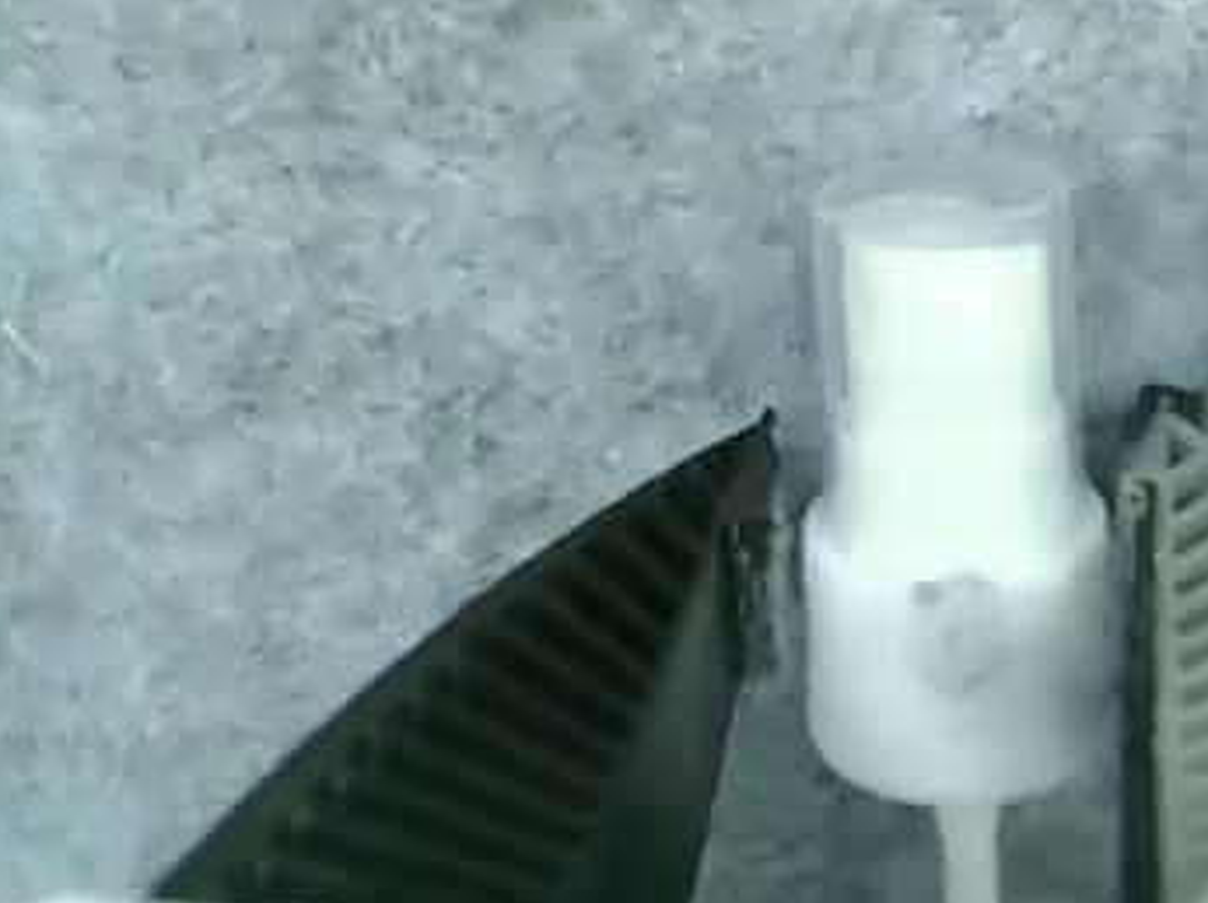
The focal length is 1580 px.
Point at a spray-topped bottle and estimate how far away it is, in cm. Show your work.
Pixel: (957, 568)
Edge pixels: (809, 628), (1110, 615)
Span in pixels = √((1110 - 809)² + (628 - 615)²) = 301 px
True span ≈ 2.0 cm
Distance = focal length × true span / span in pixels = 1580 × 2.0 / 301 = 10.5 cm
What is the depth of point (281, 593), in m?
0.132
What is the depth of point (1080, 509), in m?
0.105
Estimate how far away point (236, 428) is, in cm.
12.7
